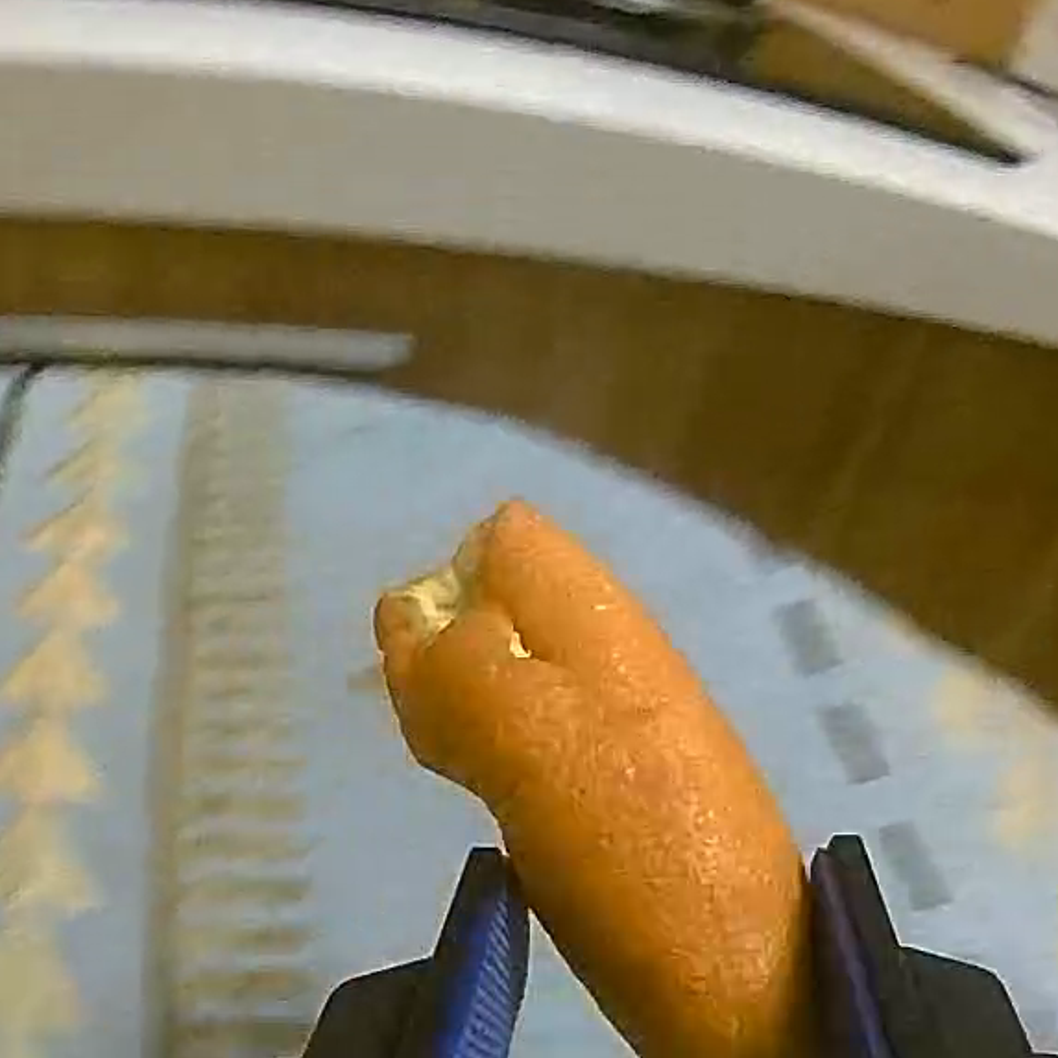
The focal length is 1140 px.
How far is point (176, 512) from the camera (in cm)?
28.7
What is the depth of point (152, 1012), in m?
0.185
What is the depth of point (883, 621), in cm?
34.2
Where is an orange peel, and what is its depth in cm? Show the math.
Pixel: (606, 800)
Edges: (543, 928), (759, 769)
Size in the image = √((759 − 543)² + (928 − 769)²) = 268 px
Real size ≈ 2.8 cm
Distance from the camera = focal length × real size / size in the image = 1140 × 2.8 / 268 = 11.9 cm
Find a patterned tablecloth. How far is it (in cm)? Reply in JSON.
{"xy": [192, 671], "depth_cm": 25.0}
